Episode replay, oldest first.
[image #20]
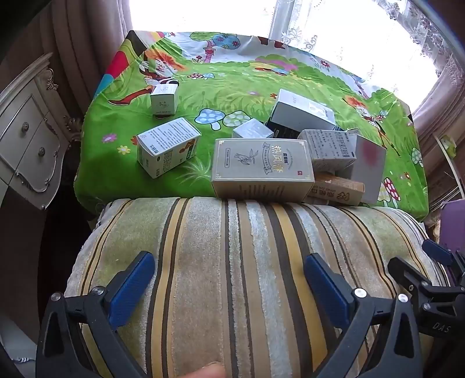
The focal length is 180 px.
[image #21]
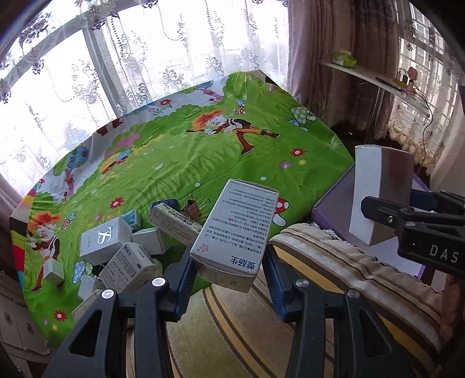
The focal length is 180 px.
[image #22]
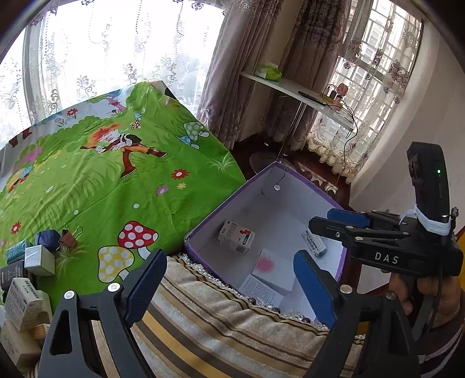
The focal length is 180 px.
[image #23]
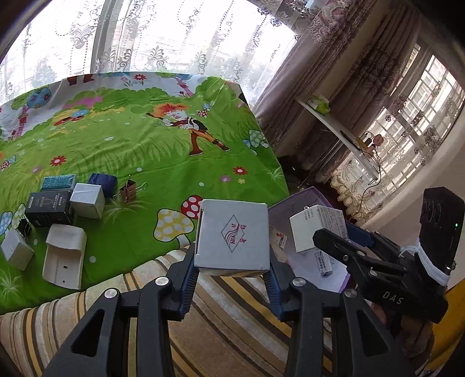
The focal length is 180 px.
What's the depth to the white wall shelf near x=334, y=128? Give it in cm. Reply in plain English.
The depth is 84.3 cm.

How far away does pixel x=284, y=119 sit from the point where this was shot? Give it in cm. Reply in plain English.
107.3 cm, roughly.

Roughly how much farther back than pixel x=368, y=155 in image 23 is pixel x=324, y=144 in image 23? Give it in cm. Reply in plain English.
51.7 cm.

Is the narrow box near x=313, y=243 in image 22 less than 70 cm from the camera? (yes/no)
yes

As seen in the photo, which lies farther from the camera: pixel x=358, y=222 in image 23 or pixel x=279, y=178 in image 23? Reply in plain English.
Pixel x=358, y=222 in image 23, I'd say.

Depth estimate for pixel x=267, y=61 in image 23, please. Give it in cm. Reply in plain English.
77.5 cm from the camera.

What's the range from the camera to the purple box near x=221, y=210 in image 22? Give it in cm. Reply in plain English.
About 31.1 cm.

